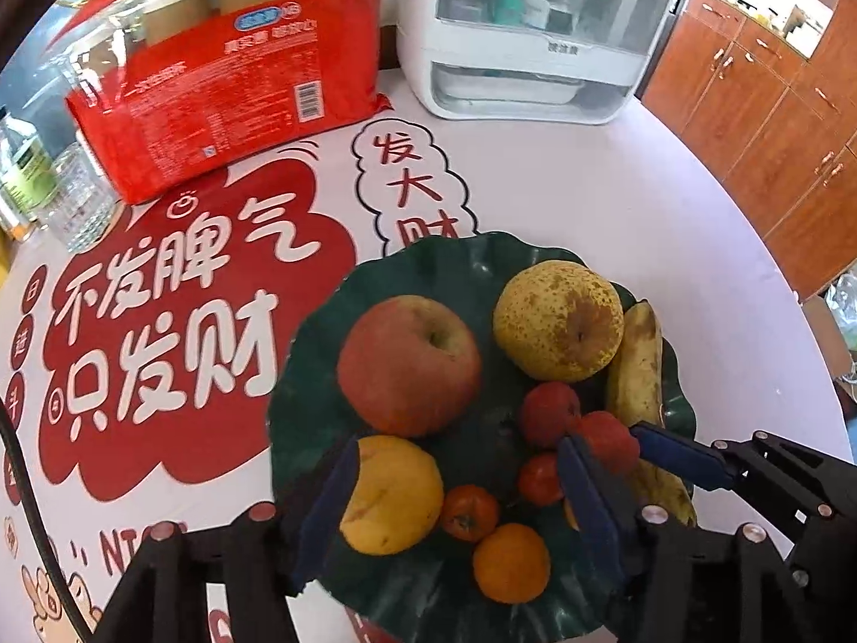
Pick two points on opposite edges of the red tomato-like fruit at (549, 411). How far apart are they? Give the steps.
Actual span: about 3.4 cm
Edge pixels: (523, 437), (573, 389)
Apparent span = sqrt((573 - 523)^2 + (437 - 389)^2) = 69 px
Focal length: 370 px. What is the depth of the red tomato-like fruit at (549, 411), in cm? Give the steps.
Distance from the camera = focal length * actual span / apparent span = 370 * 3.4 / 69 = 18.2 cm
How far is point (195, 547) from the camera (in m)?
0.063
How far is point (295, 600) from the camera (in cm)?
14.9
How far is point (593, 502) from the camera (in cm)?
8.8
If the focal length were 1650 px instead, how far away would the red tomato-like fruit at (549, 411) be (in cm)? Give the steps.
Distance from the camera = focal length * actual span / apparent span = 1650 * 3.4 / 69 = 81.3 cm
